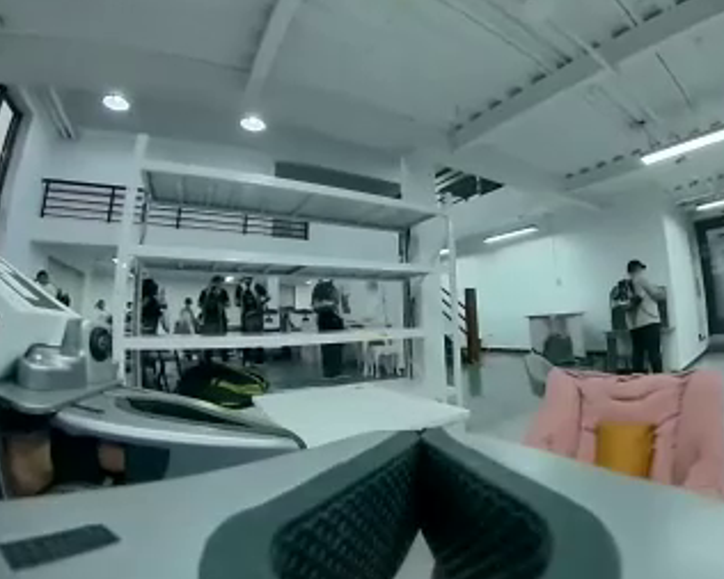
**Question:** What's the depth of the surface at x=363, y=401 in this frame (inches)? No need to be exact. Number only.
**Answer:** 60

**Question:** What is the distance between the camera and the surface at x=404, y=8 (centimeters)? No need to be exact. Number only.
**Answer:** 174

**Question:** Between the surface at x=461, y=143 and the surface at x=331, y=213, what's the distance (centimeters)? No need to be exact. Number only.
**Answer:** 155

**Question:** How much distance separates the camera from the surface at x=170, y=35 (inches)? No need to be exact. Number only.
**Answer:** 77

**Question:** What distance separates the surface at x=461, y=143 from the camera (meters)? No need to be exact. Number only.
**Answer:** 3.09

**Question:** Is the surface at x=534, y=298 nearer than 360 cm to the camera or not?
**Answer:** No

